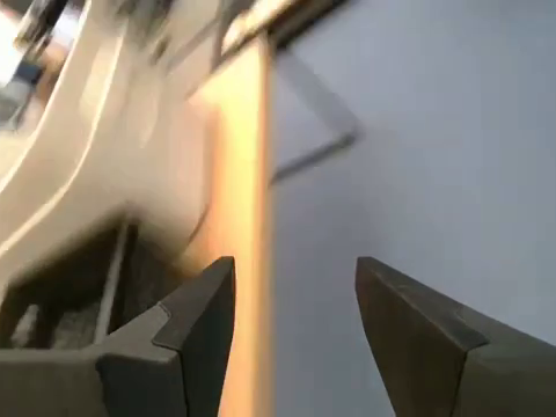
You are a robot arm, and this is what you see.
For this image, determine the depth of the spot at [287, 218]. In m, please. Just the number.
0.406
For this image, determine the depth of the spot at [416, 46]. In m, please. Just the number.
0.391
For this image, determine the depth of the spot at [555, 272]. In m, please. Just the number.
0.238
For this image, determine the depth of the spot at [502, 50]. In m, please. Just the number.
0.327
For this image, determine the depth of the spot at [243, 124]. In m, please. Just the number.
0.259
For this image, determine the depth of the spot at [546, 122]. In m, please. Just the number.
0.279
